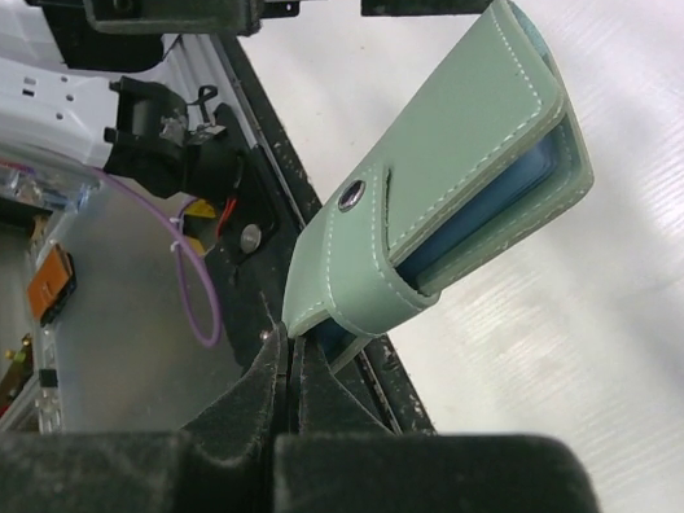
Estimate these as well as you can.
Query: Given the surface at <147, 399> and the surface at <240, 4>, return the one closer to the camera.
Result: The surface at <240, 4> sits closer.
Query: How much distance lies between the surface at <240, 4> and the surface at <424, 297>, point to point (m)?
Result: That's roughly 0.085 metres.
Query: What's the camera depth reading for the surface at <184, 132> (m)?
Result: Its depth is about 0.470 metres.
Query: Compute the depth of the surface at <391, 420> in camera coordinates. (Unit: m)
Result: I'd say 0.368 metres.
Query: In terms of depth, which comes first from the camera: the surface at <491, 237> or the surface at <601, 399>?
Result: It's the surface at <491, 237>.
